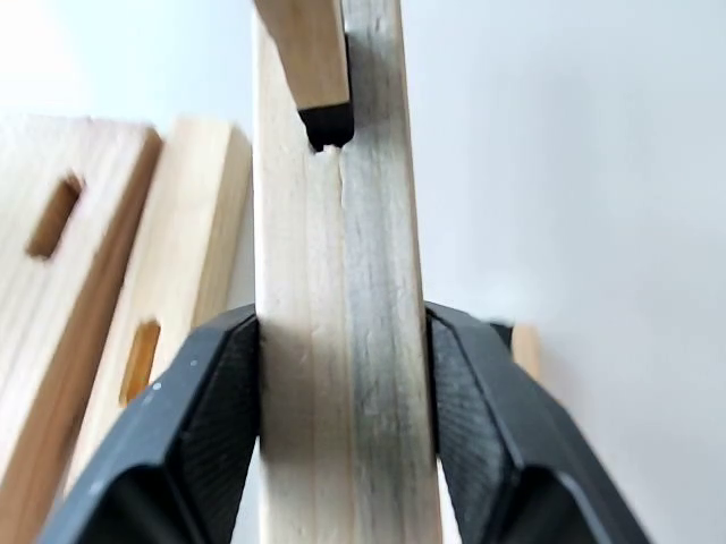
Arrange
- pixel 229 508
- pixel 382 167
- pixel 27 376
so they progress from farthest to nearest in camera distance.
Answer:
1. pixel 27 376
2. pixel 382 167
3. pixel 229 508

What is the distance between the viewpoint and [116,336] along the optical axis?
0.446 feet

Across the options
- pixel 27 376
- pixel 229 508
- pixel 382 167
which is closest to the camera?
pixel 229 508

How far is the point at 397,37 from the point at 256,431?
109 millimetres

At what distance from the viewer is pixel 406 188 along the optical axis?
0.290 ft

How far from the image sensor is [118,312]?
140 mm

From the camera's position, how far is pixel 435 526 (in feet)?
0.25

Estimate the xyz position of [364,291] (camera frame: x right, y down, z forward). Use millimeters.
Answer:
(2, 0, 84)

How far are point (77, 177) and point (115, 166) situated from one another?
0.69 inches

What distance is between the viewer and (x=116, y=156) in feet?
0.51

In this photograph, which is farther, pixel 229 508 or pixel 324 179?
pixel 324 179

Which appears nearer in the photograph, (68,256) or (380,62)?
(380,62)

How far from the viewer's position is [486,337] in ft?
0.24

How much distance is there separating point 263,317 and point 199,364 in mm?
22

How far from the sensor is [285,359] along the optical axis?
0.08 metres

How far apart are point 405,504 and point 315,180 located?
80mm

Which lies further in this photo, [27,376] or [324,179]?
[27,376]

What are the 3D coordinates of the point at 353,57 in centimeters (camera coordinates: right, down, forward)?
(-0.1, -6.3, 9.2)

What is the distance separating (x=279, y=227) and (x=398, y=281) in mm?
33

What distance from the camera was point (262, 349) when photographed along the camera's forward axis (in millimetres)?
84

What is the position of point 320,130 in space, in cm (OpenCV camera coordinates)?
(-1.0, -4.1, 8.9)

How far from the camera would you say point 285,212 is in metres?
0.09

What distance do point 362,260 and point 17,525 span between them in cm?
15.4
